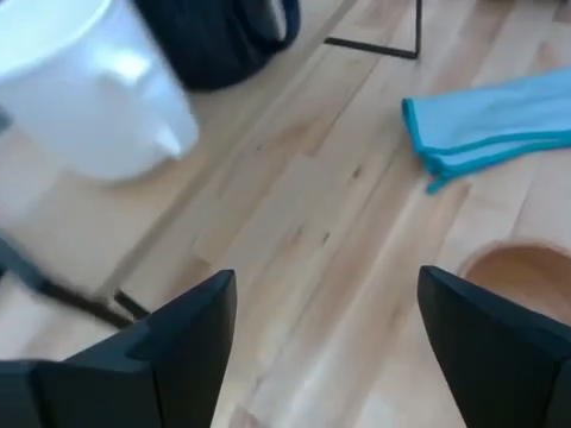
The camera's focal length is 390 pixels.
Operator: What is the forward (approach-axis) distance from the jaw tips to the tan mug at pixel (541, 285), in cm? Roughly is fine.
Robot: approximately 13 centimeters
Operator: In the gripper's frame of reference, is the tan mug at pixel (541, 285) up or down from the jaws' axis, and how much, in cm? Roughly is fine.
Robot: down: 8 centimeters
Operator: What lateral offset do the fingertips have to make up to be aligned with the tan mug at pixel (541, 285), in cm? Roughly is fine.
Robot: right: 16 centimeters
